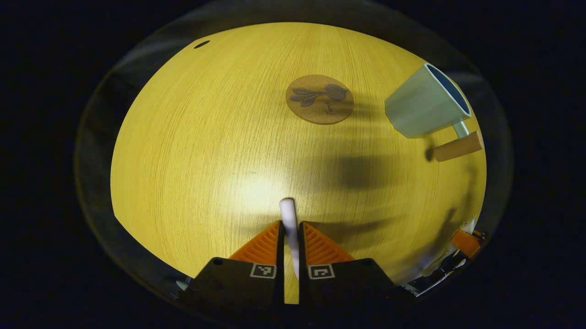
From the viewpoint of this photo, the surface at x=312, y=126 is 15.4 cm away.
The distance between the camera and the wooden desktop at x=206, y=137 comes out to 15.4 cm.
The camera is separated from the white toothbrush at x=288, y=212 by 13.8 cm.
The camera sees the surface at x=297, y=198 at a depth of 15.0 cm.
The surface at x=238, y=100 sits 15.7 cm from the camera.
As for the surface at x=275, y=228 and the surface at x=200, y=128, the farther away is the surface at x=200, y=128.
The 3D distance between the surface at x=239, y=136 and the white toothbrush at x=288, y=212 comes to 10.7 cm.
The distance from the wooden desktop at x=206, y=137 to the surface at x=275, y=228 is 14.2 cm.
